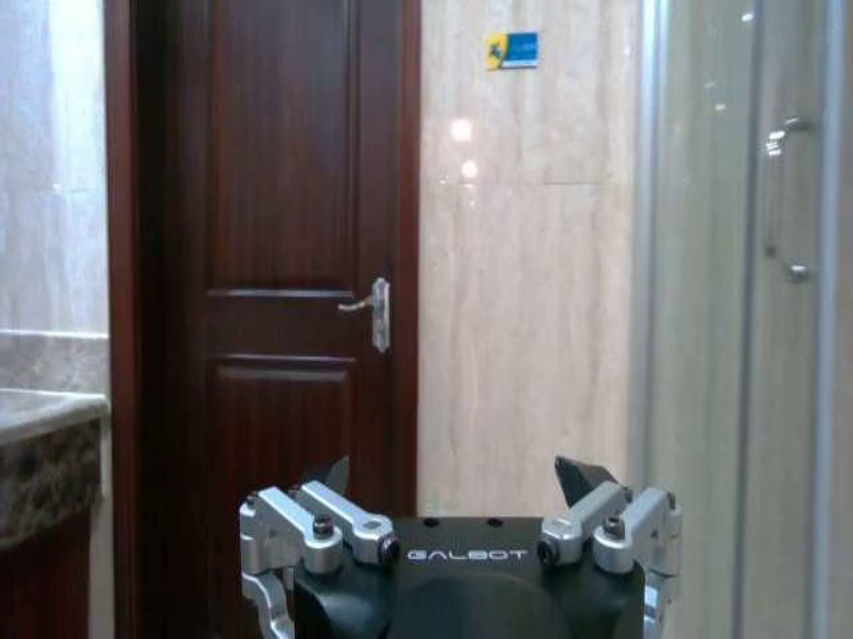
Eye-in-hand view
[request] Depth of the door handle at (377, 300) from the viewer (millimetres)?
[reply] 1176 mm
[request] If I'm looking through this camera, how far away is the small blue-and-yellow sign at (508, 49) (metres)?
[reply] 1.055 m
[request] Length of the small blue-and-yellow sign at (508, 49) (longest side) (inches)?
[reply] 5.0 in
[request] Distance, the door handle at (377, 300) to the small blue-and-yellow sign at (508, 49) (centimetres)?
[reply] 57.7 cm
